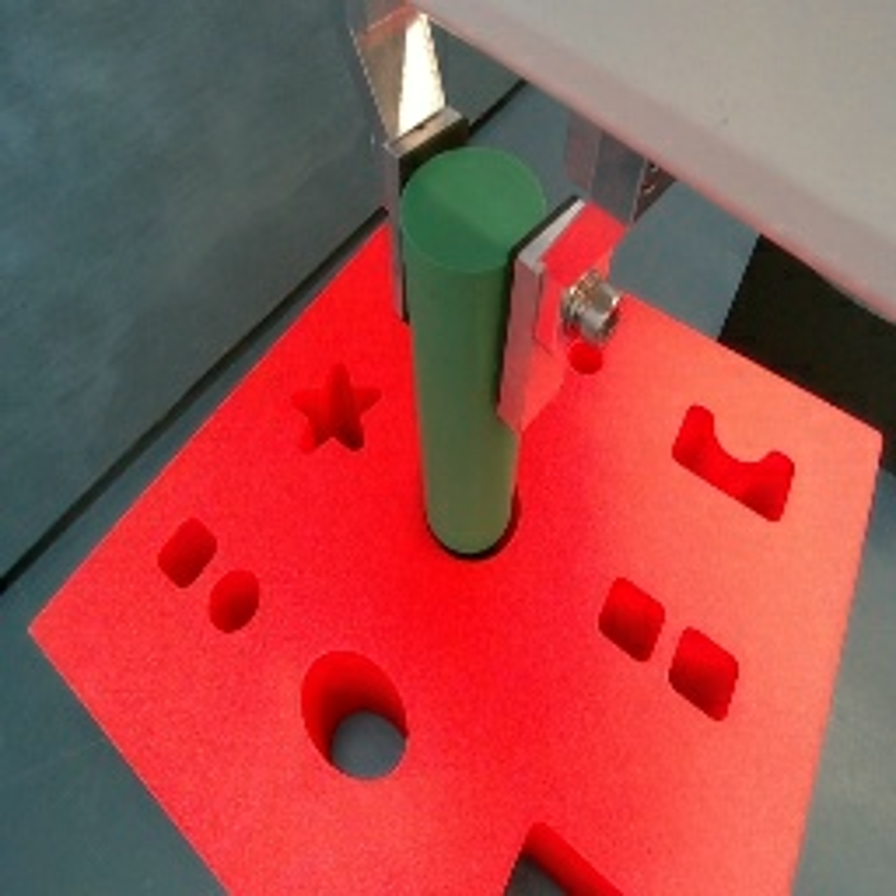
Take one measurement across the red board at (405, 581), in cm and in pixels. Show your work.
Actual size ≈ 24.9 cm
Endpoints: (121, 522), (834, 672)
Apparent size = √((834 − 121)² + (672 − 522)²) = 729 px
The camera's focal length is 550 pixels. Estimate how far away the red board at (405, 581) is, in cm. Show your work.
Distance from the camera = focal length × actual size / apparent size = 550 × 24.9 / 729 = 18.8 cm
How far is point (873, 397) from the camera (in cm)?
25.2
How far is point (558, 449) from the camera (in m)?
0.214
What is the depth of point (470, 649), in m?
0.180
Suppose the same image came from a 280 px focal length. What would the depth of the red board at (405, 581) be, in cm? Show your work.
Distance from the camera = focal length × actual size / apparent size = 280 × 24.9 / 729 = 9.6 cm
